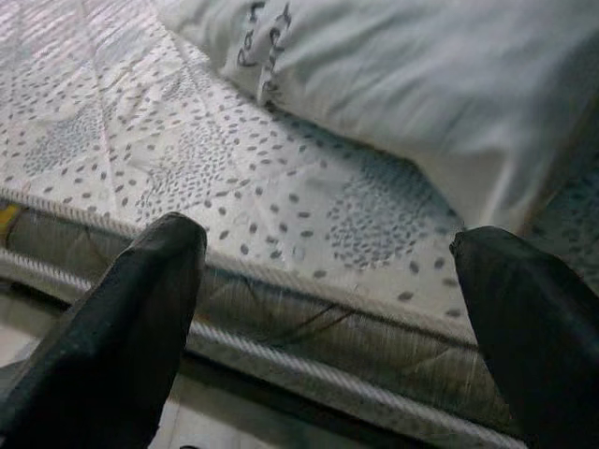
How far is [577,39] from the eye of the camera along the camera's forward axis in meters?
0.153

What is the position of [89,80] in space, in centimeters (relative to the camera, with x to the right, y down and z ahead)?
(-25.6, -17.0, 46.0)

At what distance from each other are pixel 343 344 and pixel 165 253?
7.42 inches

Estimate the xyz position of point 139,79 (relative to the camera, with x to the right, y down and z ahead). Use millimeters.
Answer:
(-186, -163, 439)

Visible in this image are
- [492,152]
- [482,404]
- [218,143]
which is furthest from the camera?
[218,143]

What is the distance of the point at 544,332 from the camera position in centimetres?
6.7

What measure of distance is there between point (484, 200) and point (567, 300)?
14.7 centimetres

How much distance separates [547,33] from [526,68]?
1.6cm

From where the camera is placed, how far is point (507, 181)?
0.174m

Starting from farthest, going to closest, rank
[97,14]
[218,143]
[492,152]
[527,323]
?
[97,14]
[218,143]
[492,152]
[527,323]

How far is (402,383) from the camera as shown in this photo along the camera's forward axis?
234 millimetres

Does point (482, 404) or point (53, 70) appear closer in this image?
point (482, 404)

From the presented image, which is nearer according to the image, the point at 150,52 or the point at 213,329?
the point at 213,329

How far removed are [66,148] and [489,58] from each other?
15.04 inches

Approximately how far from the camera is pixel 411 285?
23.5 centimetres

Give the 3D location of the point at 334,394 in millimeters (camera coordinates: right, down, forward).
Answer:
(25, 127, 280)

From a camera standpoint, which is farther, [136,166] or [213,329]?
[136,166]

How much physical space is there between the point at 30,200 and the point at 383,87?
0.322 metres

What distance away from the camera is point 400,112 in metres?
0.199

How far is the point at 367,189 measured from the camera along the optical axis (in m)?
0.287

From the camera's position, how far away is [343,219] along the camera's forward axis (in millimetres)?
273

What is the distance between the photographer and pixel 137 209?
0.310 meters

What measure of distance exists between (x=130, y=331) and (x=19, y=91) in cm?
55.7
